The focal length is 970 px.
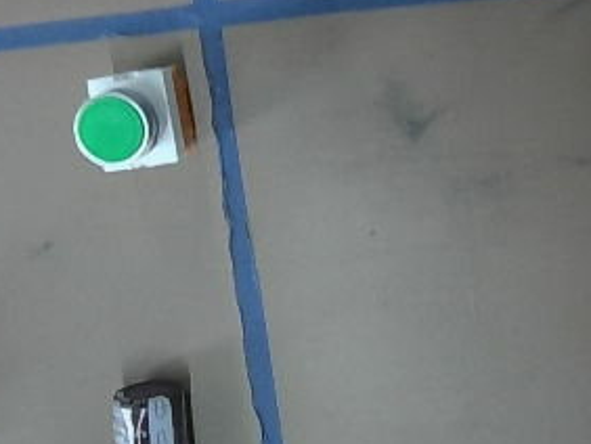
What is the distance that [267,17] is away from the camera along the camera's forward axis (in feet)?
1.30

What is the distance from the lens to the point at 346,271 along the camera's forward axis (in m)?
0.41

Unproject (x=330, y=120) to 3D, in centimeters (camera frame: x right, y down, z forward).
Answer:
(1.4, -4.2, 40.1)

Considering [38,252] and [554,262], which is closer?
[554,262]

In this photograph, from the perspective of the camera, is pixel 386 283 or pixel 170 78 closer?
pixel 170 78

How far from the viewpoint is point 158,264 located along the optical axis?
0.42 meters

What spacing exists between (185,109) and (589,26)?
0.17 meters

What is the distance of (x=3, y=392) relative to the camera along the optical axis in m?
0.45

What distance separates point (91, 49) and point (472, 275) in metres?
0.19

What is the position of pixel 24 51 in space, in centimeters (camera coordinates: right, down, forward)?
(-11.4, -7.2, 41.1)

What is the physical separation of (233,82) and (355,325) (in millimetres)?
116

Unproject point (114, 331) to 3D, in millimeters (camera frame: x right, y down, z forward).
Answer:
(-79, 48, 432)

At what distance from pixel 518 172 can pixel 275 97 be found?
0.10 m

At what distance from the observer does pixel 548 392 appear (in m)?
0.41

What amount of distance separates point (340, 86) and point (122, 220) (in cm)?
11.0

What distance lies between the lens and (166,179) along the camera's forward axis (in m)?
0.41

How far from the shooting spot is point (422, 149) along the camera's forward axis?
39.8 cm

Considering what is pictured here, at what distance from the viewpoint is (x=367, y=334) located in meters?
0.42

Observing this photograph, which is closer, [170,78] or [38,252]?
[170,78]

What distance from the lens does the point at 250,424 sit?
433 mm
